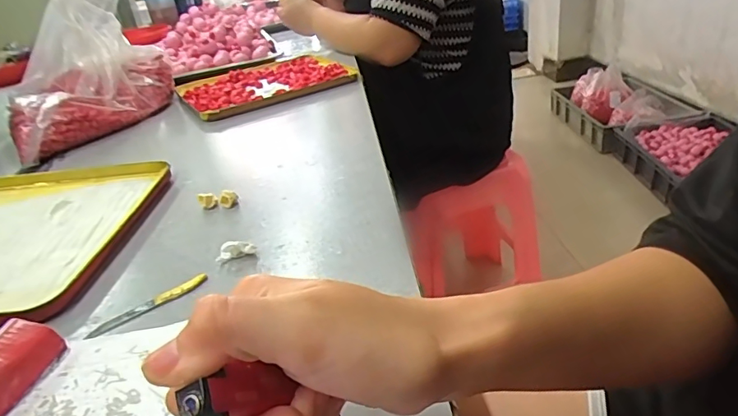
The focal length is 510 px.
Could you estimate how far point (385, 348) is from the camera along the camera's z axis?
16.1 cm

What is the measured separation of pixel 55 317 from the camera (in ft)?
1.097

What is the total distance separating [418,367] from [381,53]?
787 millimetres

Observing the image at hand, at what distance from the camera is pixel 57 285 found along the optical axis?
14.44 inches

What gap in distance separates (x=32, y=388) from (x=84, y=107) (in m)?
0.459

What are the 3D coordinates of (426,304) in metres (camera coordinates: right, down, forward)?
(0.022, 0.037, 0.194)

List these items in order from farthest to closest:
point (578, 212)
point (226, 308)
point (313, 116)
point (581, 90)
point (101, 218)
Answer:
point (581, 90)
point (578, 212)
point (313, 116)
point (101, 218)
point (226, 308)

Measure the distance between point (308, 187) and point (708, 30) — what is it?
1998mm

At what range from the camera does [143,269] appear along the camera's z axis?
0.374m

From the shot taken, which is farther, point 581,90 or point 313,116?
point 581,90

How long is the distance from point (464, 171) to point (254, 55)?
47.9cm

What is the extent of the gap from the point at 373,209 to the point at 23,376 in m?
0.254

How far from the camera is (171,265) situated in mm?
375

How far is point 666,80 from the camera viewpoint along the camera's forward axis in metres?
2.266

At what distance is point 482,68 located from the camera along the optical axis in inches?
39.16

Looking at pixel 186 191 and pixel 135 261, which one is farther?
pixel 186 191

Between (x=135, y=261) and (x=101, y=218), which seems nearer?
(x=135, y=261)

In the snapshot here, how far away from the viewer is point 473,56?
97.1 cm

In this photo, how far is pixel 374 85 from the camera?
913 millimetres

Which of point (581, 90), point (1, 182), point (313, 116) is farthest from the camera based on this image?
point (581, 90)

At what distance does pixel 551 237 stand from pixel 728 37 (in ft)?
3.099

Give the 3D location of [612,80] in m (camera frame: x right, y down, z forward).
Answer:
(1.055, -0.553, 2.195)

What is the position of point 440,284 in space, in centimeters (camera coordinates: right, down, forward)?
(16.6, 18.0, 118.4)
